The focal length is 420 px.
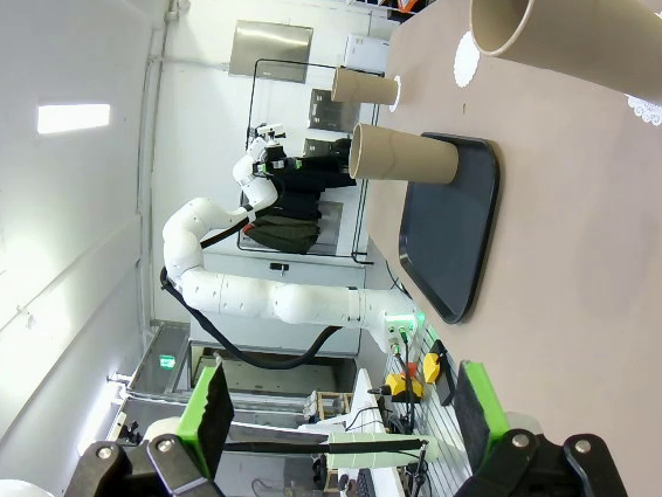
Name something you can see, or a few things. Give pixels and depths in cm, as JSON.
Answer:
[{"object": "bare coaster", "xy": [466, 60], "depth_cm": 61.2}]

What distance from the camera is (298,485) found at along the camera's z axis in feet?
12.838

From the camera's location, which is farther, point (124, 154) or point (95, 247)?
point (124, 154)

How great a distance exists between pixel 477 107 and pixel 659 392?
461 millimetres

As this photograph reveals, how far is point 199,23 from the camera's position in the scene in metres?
3.808

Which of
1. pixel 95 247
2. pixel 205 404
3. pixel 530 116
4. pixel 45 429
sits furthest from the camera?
pixel 95 247

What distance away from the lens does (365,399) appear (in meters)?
1.334

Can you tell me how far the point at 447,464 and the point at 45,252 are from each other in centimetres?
255.5

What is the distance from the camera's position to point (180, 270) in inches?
43.27

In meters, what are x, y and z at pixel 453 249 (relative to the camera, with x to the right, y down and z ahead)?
(0.186, 0.002, 0.627)

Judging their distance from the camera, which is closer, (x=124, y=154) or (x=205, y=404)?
(x=205, y=404)

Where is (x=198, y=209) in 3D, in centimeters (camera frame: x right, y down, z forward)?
(-38.4, -11.2, 118.3)

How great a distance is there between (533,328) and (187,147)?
426.0 cm

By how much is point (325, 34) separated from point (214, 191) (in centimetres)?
199.1

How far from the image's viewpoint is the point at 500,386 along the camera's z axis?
0.453 metres

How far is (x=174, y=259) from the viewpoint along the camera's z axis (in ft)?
3.607

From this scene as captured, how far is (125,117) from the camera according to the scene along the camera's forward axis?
3.338 m

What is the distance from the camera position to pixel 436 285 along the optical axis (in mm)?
681
